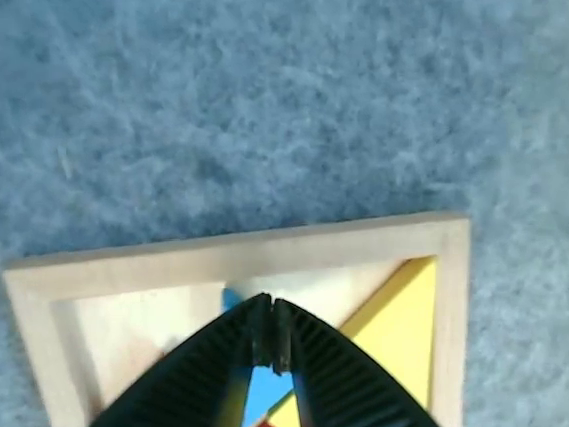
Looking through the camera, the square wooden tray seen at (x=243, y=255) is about 117 mm away.
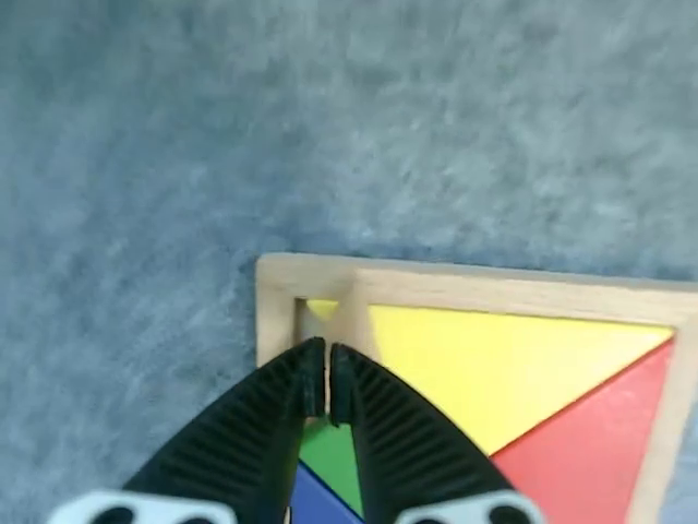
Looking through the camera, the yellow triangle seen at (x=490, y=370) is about 133 mm away.
